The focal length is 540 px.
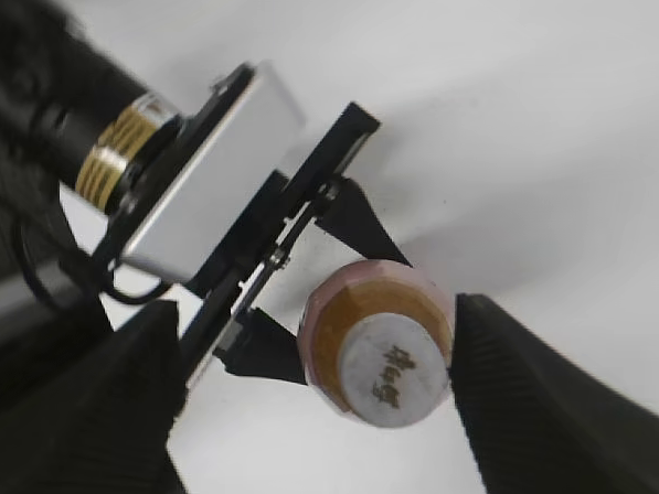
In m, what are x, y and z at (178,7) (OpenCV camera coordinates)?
(-0.106, -0.168, 0.373)

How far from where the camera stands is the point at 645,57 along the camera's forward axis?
35.2 cm

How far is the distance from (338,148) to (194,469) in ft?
0.810

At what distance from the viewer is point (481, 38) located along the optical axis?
0.360 metres

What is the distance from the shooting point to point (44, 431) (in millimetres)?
72

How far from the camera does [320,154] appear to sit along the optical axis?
0.235 metres

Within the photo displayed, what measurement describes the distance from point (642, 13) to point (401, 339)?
1.089 feet

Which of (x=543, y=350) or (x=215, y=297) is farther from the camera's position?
(x=215, y=297)

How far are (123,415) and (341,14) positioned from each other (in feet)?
1.108

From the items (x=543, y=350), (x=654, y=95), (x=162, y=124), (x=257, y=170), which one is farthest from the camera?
(x=654, y=95)

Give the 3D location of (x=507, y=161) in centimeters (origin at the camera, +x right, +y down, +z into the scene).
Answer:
(11.7, -5.7, 35.7)

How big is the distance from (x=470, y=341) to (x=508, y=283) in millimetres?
261

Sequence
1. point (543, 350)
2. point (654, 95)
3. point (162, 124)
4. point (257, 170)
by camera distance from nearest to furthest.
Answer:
point (543, 350), point (257, 170), point (162, 124), point (654, 95)

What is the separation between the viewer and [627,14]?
35.4 cm

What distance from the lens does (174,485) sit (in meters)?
0.368

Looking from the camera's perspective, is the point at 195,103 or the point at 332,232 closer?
the point at 332,232

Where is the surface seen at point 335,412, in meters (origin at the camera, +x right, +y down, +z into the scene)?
(0.004, 0.108, 0.360)

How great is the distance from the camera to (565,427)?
7.3 centimetres

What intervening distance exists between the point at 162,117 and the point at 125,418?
157 millimetres

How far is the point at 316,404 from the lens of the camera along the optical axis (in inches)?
14.22

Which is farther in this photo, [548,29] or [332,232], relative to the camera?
[548,29]

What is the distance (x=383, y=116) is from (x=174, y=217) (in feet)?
0.779

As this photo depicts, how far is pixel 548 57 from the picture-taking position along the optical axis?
35.7cm
